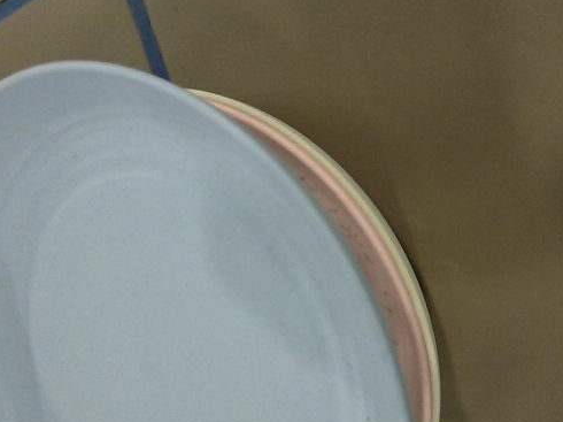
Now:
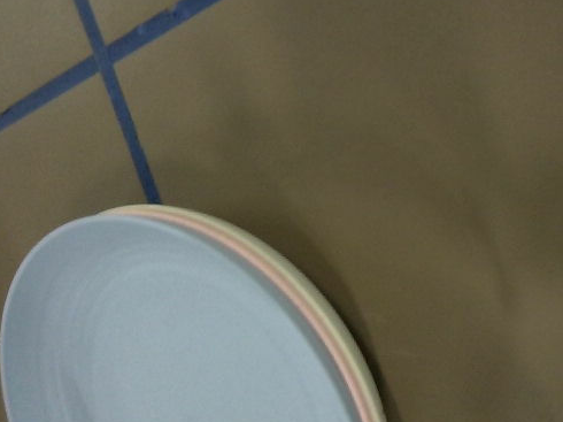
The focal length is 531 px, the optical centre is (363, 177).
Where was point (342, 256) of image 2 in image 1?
[380, 156]
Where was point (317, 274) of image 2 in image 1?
[350, 176]
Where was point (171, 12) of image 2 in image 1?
out of view
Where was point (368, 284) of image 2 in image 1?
[408, 187]
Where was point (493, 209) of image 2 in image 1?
out of view
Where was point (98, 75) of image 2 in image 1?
out of view
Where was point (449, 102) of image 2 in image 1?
out of view
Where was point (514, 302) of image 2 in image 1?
out of view
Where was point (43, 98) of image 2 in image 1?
out of view
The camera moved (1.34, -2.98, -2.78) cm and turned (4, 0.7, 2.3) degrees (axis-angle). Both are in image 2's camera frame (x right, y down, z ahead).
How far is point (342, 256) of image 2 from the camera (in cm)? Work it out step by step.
In image 1: (380, 156)
Lens distortion: small
Corrected for the turn = (380, 156) rotated by (-4, -0.7, -2.3) degrees = (373, 193)
Disparity in y = 193 - 256 = -63 px
Pixels from centre = 193 - 177 = 16 px
Depth = (focal length * move down - pixels from centre * move ahead) / disparity = (531 * (-2.98) - 16 * (-2.78)) / (-63) = (-1582.38 - (-44.48)) / (-63) = -1537.9 / (-63) = 24.4 cm
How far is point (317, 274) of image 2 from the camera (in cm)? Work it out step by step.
In image 1: (350, 176)
Lens distortion: small
Corrected for the turn = (350, 176) rotated by (-4, -0.7, -2.3) degrees = (344, 214)
Disparity in y = 214 - 274 = -60 px
Pixels from centre = 214 - 177 = 37 px
Depth = (focal length * move down - pixels from centre * move ahead) / disparity = (531 * (-2.98) - 37 * (-2.78)) / (-60) = (-1582.38 - (-102.86)) / (-60) = -1479.52 / (-60) = 24.7 cm
